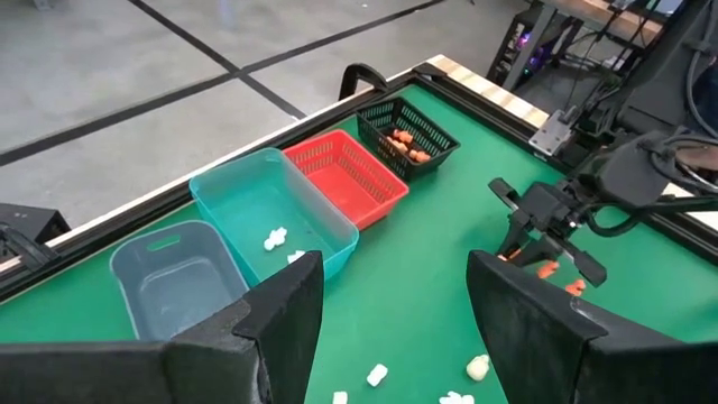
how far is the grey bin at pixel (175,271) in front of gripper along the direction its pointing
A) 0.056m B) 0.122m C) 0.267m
C
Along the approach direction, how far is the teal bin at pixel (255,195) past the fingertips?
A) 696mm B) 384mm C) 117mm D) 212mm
B
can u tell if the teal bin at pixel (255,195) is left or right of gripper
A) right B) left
B
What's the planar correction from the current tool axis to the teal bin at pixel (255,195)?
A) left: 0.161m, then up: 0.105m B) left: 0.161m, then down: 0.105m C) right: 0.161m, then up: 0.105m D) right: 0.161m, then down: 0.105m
B
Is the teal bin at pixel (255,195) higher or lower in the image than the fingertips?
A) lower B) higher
B
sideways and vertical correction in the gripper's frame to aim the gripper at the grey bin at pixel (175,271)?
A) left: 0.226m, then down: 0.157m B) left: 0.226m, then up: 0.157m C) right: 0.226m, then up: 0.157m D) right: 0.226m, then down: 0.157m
A
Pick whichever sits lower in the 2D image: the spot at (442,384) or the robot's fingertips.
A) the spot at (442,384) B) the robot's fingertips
A
